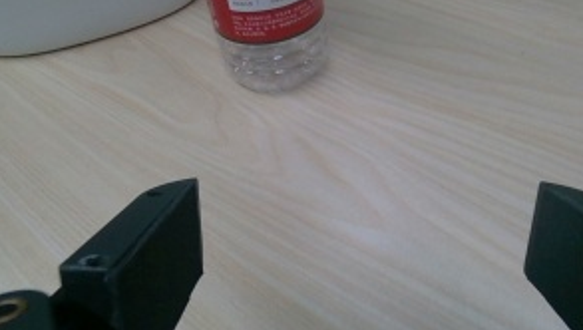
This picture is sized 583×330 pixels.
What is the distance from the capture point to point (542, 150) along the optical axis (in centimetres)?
20.7

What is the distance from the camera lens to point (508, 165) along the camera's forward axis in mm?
204

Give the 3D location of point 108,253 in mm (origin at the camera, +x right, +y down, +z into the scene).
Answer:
(-28, 14, 69)

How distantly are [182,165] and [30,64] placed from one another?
0.506 ft

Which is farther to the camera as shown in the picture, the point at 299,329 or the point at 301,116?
the point at 301,116

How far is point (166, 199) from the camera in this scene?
0.281ft

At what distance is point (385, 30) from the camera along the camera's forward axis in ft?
0.925

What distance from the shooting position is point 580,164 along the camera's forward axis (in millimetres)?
199

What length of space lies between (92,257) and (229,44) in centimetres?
18.2

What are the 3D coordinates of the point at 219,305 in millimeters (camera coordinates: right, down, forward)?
(-29, 58, 180)

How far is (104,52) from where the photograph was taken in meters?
0.301

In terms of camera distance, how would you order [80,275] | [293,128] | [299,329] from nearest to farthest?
[80,275]
[299,329]
[293,128]

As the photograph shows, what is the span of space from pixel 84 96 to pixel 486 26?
25.7 centimetres

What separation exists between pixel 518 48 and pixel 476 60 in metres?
0.029

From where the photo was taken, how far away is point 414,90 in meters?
0.243

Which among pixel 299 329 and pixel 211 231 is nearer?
pixel 299 329

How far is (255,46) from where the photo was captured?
0.227 metres

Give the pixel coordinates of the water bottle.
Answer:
(273, 6)
